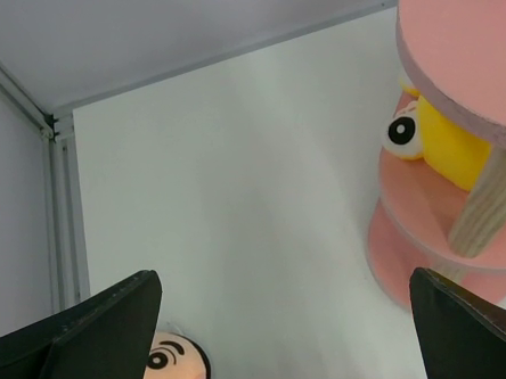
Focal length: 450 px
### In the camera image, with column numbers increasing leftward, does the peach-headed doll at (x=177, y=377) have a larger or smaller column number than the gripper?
larger

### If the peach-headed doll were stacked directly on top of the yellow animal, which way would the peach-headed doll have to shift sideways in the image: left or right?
right

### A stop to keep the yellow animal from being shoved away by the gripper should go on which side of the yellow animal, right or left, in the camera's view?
right

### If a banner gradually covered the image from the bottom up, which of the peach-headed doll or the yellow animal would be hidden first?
the peach-headed doll

